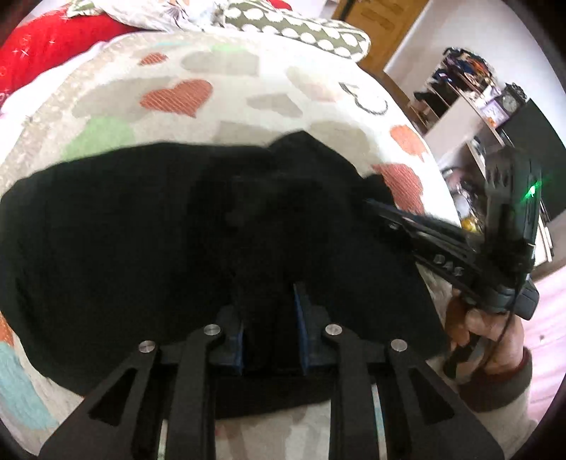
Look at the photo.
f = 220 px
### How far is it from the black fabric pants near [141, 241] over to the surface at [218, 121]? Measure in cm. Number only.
15.4

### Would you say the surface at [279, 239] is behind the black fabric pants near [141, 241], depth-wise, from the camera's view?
Yes.

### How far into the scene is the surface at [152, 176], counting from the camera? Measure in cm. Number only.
11.8

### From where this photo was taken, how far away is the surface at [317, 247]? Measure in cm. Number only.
14.9

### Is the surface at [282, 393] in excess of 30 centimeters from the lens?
No.

